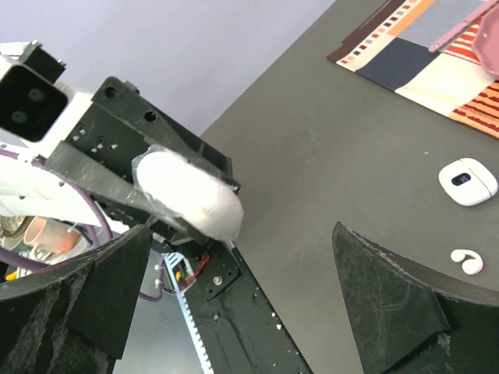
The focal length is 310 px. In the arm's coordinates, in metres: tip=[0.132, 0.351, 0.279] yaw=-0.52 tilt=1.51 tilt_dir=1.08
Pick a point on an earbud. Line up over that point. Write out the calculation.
Earbud: pixel (472, 265)
Going straight down, the gripper lands at: (241, 230)
Gap right in the image ≈ 0.113 m
Gap up in the image ≈ 0.044 m (as if seen from straight overhead; perspective puts the point's pixel below the landing spot)
Image right, in the arm's axes = (cos(yaw), sin(yaw)) = (cos(-0.52), sin(-0.52)) = (0.868, -0.497)
Image up, in the arm's axes = (-sin(yaw), cos(yaw)) = (0.497, 0.868)
Move = gap right × image right + gap up × image up = 0.113 × (0.868, -0.497) + 0.044 × (0.497, 0.868) = (0.120, -0.018) m
Target = tip + move = (0.132, 0.351) + (0.120, -0.018) = (0.252, 0.333) m
Length of the move = √(0.120² + (-0.018)²) = 0.121 m
Lined up before moving (within 0.02 m)? 0.121 ≥ 0.02, so no
